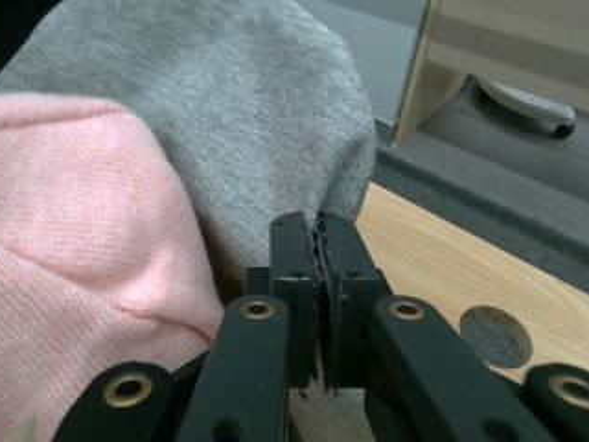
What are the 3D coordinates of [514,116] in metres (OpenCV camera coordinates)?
(0.871, -0.413, 1.623)

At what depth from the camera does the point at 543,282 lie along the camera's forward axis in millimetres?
328

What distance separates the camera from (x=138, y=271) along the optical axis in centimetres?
10.4

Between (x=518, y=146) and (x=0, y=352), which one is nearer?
(x=0, y=352)

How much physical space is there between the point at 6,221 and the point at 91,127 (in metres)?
0.037

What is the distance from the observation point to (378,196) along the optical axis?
15.39 inches

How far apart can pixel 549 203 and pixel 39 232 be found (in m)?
1.466

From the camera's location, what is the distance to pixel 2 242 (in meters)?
0.088

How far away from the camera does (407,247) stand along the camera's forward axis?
346 millimetres

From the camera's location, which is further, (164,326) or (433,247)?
(433,247)

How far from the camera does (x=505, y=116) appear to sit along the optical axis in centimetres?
162.2

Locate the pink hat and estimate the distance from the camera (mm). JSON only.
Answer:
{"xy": [13, 277], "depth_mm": 86}

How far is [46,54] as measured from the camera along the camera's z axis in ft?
0.542

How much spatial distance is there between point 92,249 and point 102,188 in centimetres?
1.9

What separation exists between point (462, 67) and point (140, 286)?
4.326 feet

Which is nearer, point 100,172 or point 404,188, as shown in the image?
point 100,172

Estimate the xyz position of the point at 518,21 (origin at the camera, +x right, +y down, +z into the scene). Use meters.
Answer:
(0.578, -0.518, 1.058)

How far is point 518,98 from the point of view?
152.4cm
